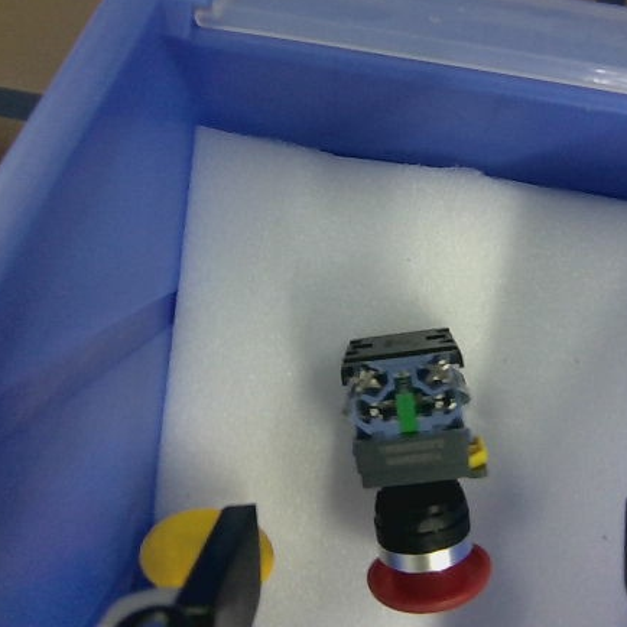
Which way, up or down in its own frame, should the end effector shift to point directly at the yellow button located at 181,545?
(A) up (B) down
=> B
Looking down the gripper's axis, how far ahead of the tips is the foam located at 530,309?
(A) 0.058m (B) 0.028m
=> A
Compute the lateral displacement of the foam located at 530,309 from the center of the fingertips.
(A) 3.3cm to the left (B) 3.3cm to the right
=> B
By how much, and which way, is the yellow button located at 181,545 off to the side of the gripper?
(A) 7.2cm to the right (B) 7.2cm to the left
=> B
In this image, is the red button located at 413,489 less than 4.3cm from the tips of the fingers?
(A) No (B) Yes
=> B
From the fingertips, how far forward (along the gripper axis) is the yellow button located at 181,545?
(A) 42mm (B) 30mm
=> B
